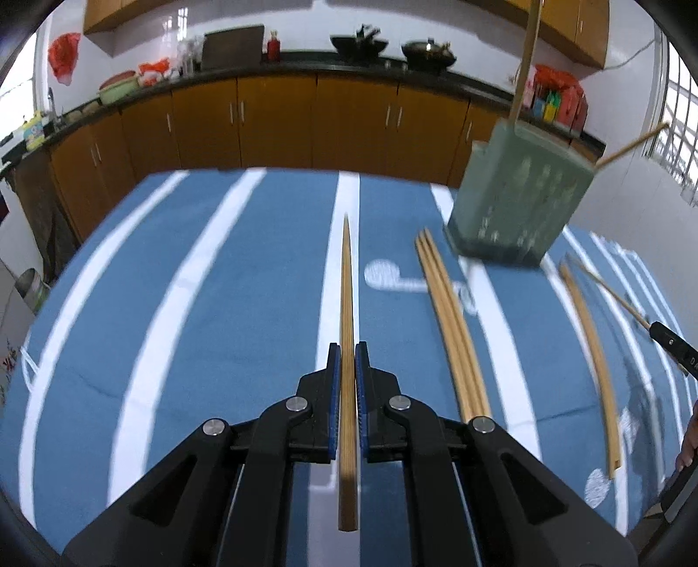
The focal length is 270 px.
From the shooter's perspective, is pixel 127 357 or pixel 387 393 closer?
pixel 387 393

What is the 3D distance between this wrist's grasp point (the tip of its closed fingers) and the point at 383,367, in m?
0.051

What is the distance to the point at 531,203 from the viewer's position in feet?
0.677

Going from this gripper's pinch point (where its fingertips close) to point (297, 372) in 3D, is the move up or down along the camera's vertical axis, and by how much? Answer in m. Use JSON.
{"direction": "down", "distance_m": 0.022}

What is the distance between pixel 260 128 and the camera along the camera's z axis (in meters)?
1.116

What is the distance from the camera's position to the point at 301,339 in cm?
18.0

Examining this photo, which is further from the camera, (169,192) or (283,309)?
(169,192)

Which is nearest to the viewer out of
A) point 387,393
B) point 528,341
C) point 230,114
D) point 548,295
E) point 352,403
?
point 387,393

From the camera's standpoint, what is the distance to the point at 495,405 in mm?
155

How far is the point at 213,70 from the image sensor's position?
3.464 feet

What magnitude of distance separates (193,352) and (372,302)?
0.139m

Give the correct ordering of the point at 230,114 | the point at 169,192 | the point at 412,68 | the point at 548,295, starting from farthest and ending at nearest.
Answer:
1. the point at 412,68
2. the point at 230,114
3. the point at 169,192
4. the point at 548,295

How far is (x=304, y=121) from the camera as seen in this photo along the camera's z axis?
1.113 m

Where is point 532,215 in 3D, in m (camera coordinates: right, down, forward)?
(0.184, -0.067, 0.218)

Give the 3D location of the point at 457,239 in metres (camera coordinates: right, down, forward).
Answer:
(0.113, -0.045, 0.260)

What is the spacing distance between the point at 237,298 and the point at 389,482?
166mm

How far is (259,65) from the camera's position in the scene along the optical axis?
0.971 metres

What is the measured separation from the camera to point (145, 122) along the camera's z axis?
3.088ft

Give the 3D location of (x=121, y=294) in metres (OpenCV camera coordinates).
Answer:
(-0.205, 0.011, 0.179)

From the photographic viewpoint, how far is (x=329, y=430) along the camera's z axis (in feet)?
0.223

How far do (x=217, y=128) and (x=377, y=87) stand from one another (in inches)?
31.77

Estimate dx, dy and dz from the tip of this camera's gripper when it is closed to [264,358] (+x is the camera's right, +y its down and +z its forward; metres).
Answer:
(-0.055, 0.015, 0.035)

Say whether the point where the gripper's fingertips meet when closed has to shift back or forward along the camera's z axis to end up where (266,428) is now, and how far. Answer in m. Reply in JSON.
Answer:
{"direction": "back", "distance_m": 0.067}

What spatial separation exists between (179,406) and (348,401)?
111 mm

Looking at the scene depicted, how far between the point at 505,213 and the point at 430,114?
46.88 inches

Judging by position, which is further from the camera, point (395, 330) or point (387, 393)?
point (395, 330)

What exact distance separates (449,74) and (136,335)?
2.036m
